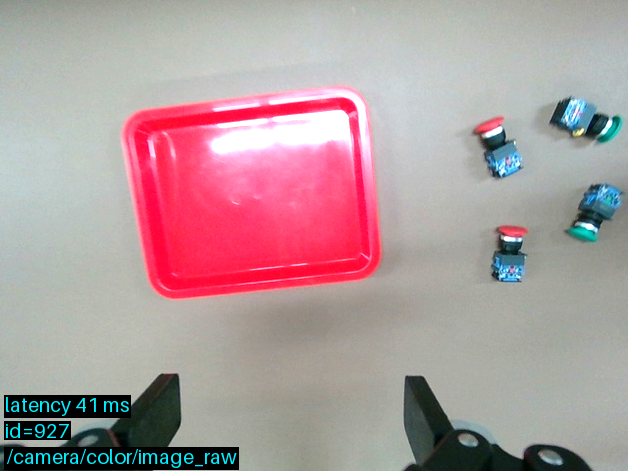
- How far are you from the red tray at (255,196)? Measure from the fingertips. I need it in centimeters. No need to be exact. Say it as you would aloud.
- forty-one centimetres
